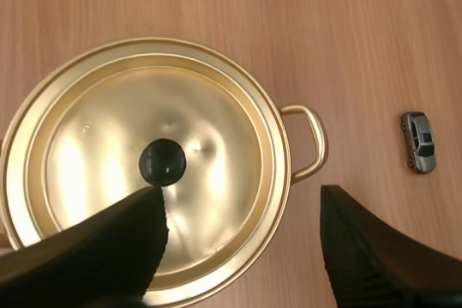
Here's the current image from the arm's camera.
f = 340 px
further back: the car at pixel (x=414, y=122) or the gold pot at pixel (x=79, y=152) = the car
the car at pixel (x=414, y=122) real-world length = 6 centimetres
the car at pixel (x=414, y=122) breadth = 3 centimetres
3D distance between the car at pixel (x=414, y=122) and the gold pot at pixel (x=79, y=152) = 30 centimetres
